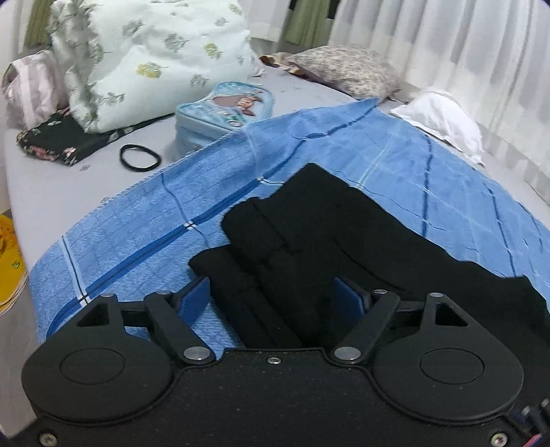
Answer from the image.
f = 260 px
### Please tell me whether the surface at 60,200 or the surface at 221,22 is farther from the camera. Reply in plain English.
The surface at 221,22 is more distant.

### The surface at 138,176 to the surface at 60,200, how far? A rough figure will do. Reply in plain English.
About 9 cm.

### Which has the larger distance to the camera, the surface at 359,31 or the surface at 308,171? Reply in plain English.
The more distant is the surface at 359,31.

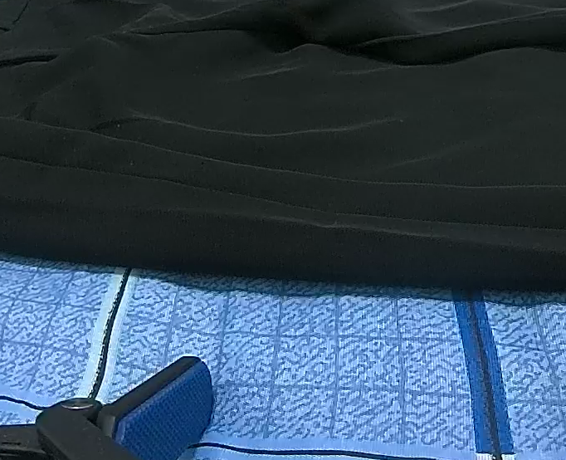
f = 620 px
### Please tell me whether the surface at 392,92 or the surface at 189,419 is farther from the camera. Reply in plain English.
The surface at 392,92 is more distant.

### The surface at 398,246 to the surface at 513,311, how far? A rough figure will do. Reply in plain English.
About 3 cm.

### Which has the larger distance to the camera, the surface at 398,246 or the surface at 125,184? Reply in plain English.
The more distant is the surface at 125,184.

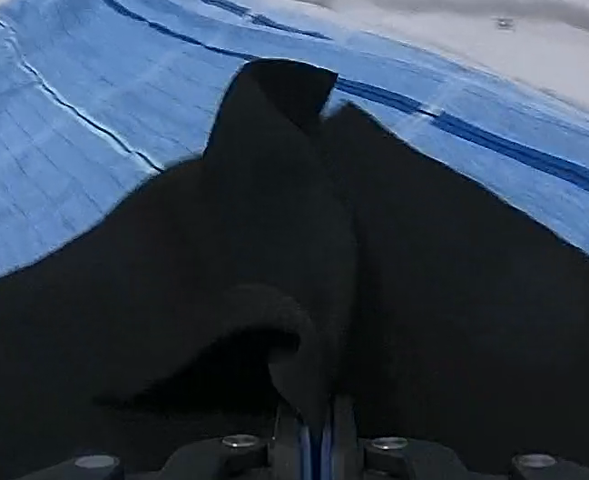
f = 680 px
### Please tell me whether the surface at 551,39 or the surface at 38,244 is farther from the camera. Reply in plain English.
The surface at 551,39 is more distant.

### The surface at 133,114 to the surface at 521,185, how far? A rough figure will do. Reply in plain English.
About 23 cm.

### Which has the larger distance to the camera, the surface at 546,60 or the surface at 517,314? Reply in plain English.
The more distant is the surface at 546,60.

